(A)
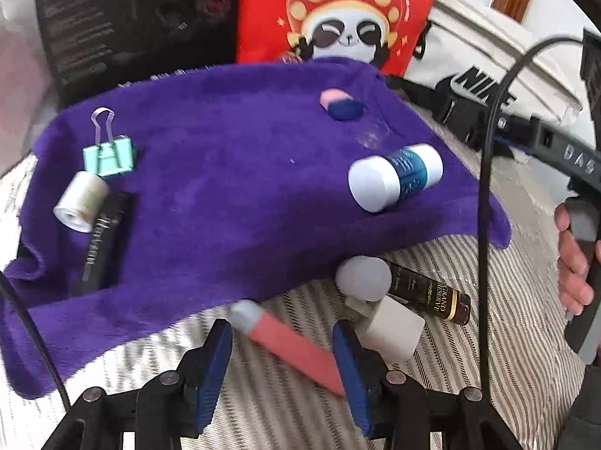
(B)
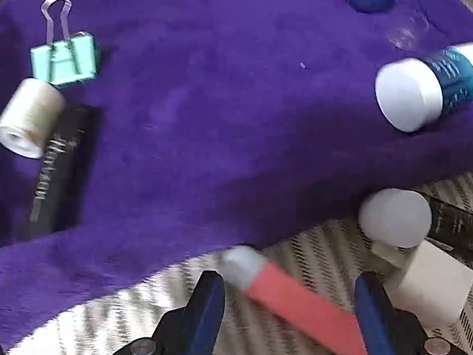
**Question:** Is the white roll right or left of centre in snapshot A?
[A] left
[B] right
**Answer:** [A]

